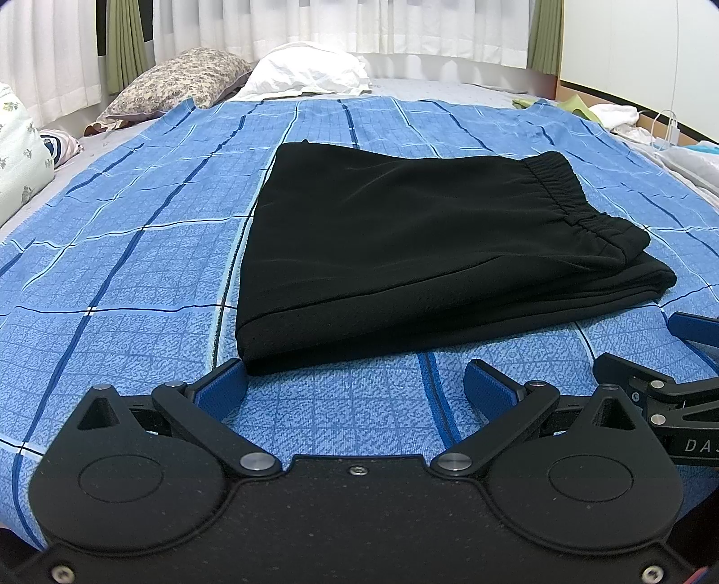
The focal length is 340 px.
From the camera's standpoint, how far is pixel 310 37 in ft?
4.25

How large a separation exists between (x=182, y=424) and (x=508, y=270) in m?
0.16

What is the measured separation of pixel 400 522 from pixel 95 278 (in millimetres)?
269

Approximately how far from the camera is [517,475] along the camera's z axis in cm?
5.1

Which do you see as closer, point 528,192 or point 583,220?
point 583,220

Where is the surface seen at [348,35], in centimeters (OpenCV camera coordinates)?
(-5.5, -118.8, 129.5)

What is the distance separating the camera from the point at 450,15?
4.018 ft

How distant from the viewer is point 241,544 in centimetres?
3.7

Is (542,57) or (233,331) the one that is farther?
(542,57)

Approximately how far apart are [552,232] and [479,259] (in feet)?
0.35

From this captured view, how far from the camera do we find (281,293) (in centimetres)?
16.0

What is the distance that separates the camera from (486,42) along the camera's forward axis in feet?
4.29

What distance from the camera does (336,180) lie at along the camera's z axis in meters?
0.28

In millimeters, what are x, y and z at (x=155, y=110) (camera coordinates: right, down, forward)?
(-672, -567, 849)

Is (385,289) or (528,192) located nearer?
(385,289)

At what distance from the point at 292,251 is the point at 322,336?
72mm

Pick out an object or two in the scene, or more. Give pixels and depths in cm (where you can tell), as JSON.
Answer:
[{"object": "floral pillow", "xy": [175, 82], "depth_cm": 85.0}, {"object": "white cable", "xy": [665, 130]}, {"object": "black pants", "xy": [405, 251]}, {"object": "blue checked bedspread", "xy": [134, 270], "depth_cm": 20.9}, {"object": "white pillow", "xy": [310, 66], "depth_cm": 92.7}]

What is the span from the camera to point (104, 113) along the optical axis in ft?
2.63
